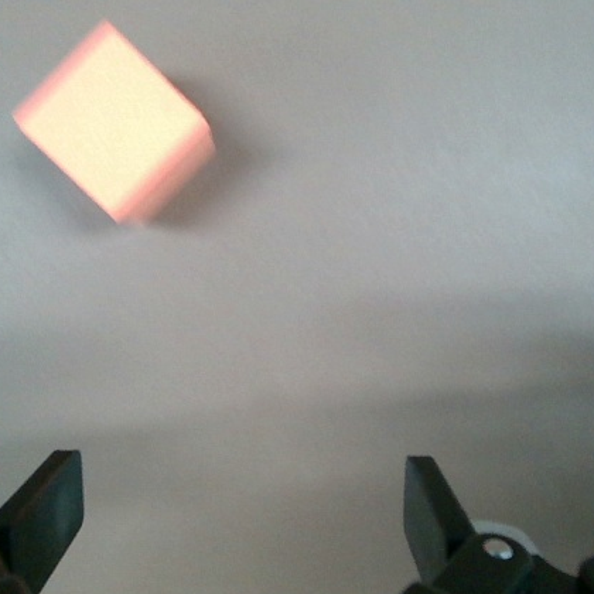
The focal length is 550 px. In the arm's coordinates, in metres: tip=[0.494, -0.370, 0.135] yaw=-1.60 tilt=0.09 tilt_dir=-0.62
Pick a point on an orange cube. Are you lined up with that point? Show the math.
Orange cube: at (115, 120)
Spot straight below the gripper: (247, 385)
Offset right in the picture ≈ -0.054 m
Offset up in the picture ≈ 0.130 m
Picture right, in the arm's axes = (cos(yaw), sin(yaw)) = (cos(-1.60), sin(-1.60)) = (-0.029, -1.000)
Picture up, in the arm's axes = (-sin(yaw), cos(yaw)) = (1.000, -0.029)
Move = offset right * picture right + offset up * picture up = -0.054 * (-0.029, -1.000) + 0.130 * (1.000, -0.029) = (0.132, 0.050) m
Goal = tip + move = (0.494, -0.370) + (0.132, 0.050) = (0.626, -0.320) m
Distance to move = sqrt(0.132^2 + 0.050^2) = 0.141 m
Lined up (within 0.02 m)? 0.141 >= 0.02, so no
